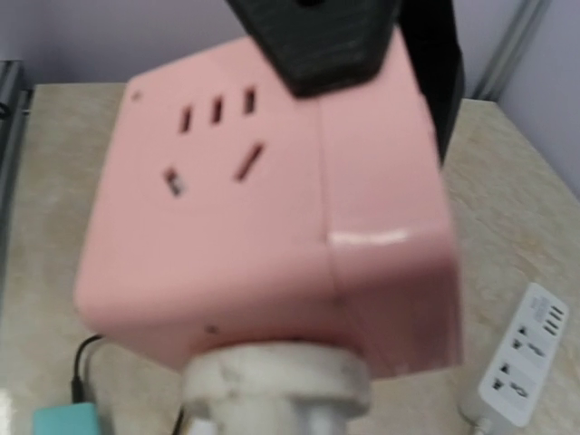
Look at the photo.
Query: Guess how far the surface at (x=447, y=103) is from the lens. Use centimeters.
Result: 14.1 centimeters
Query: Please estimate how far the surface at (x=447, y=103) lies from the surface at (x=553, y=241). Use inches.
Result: 18.6 inches
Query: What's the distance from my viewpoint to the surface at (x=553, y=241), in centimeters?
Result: 51.9 centimeters
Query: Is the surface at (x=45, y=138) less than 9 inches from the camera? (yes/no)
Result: no
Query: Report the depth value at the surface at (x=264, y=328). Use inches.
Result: 2.7 inches
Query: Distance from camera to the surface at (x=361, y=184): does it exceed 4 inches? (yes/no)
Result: no
